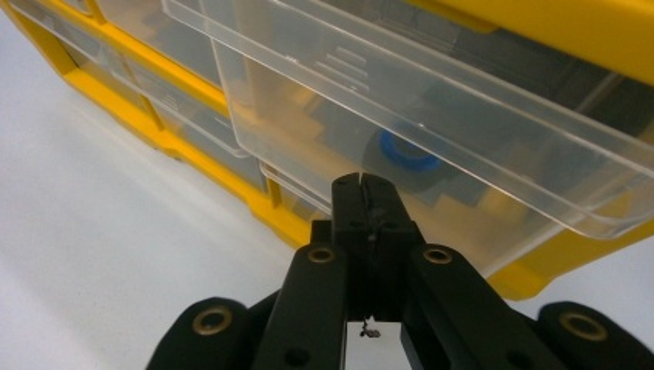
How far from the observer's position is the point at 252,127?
157 mm

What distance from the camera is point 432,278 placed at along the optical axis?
66mm

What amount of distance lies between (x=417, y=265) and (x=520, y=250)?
59 mm

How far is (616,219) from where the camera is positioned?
0.065 metres

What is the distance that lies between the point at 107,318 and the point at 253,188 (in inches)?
5.16

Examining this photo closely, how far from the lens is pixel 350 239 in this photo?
81 millimetres

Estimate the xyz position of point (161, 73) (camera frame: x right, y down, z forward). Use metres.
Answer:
(-0.091, -0.062, 0.184)

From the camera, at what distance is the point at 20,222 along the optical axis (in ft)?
0.842

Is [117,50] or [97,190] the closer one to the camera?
[117,50]

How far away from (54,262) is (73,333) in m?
0.056

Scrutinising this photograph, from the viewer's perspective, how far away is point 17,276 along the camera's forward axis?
23.6 centimetres

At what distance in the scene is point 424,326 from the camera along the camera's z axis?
6.9 centimetres

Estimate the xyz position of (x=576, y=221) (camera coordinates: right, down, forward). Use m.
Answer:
(0.053, 0.008, 0.070)

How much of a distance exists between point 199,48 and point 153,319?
18.0cm

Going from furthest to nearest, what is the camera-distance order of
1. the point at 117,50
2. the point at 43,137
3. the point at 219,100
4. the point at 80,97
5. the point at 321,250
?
the point at 80,97, the point at 43,137, the point at 117,50, the point at 219,100, the point at 321,250

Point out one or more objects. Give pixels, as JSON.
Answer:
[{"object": "clear drawer", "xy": [432, 153]}, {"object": "blue ring", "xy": [406, 151]}]

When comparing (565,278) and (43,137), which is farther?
(43,137)

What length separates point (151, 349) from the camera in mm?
217
